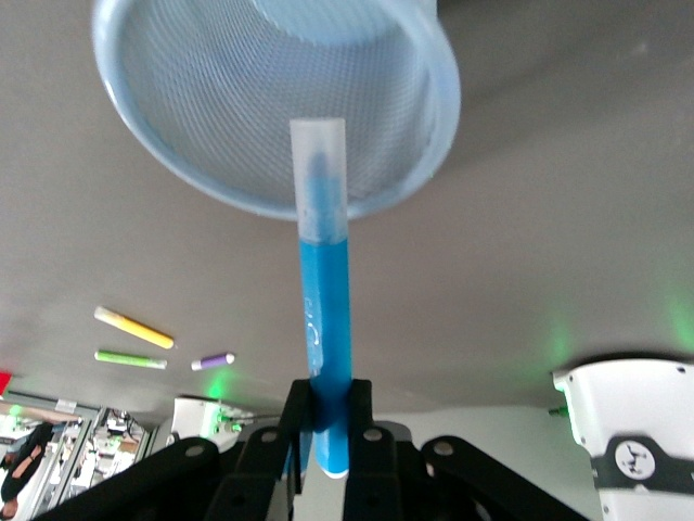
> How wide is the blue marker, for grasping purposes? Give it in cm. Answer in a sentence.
That'd be about 1.4 centimetres.
